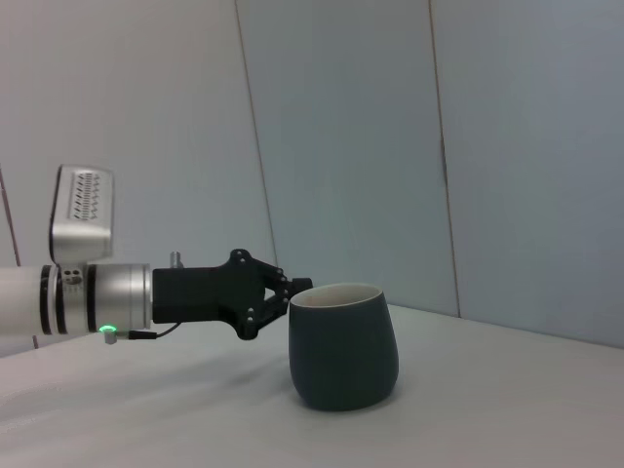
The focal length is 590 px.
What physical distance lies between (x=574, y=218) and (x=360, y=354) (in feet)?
0.78

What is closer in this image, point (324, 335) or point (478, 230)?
point (324, 335)

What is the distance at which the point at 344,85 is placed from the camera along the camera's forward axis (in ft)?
2.50

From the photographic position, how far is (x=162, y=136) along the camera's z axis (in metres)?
0.89

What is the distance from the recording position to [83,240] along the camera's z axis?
451mm

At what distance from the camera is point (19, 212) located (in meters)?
0.79

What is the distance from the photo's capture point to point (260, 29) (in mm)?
894

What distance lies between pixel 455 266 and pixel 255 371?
254 millimetres

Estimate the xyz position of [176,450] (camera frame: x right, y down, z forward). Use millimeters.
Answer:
(-106, 161, 446)

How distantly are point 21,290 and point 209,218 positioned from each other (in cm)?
47.3

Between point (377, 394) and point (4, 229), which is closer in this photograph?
point (377, 394)

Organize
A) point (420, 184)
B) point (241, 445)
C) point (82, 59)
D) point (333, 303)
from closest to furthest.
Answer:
point (241, 445) < point (333, 303) < point (420, 184) < point (82, 59)

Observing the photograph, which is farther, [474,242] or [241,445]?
[474,242]

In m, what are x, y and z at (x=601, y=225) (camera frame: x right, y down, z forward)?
(0.249, -0.009, 0.525)

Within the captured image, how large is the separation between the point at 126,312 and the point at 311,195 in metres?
0.43

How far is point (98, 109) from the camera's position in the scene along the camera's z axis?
833mm

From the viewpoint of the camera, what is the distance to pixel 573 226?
0.55 meters

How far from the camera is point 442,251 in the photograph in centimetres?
68.4

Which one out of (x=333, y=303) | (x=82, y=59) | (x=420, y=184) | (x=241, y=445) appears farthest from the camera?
(x=82, y=59)

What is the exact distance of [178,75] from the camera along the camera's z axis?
89.6 centimetres

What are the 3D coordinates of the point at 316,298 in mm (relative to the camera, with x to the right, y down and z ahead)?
(-2, 59, 545)

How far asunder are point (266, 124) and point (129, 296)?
19.91 inches

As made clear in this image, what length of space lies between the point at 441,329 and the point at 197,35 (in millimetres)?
580
